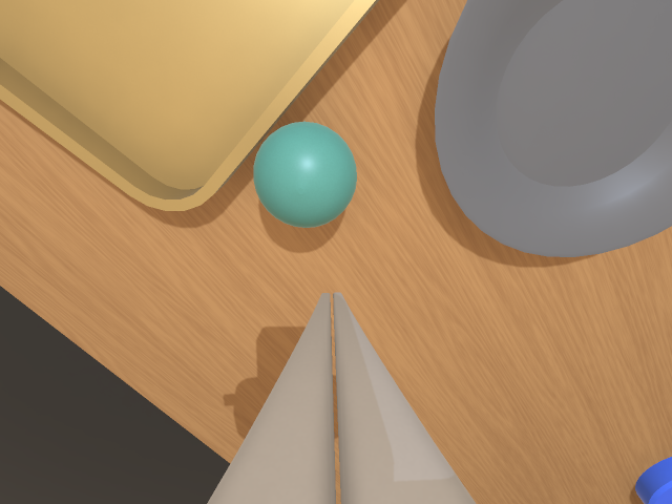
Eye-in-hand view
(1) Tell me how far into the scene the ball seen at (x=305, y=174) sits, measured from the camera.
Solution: About 16.2 centimeters
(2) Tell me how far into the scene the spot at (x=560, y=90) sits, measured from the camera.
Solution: About 19.3 centimeters
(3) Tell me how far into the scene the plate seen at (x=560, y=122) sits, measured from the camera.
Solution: About 20.0 centimeters
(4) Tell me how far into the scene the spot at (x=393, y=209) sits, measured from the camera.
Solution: About 22.8 centimeters
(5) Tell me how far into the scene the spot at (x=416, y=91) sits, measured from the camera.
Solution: About 19.7 centimeters
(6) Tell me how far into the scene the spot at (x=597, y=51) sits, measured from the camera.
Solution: About 18.4 centimeters
